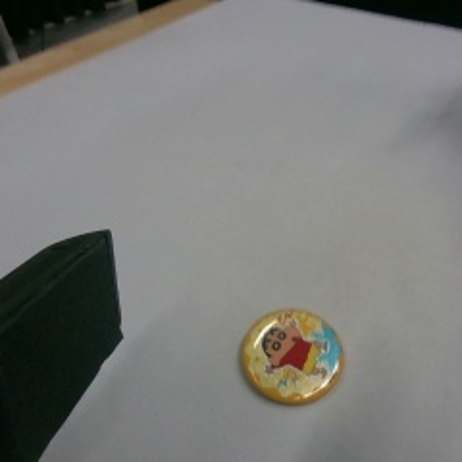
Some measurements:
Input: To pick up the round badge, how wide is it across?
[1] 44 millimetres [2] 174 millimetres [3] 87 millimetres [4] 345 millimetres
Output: 1
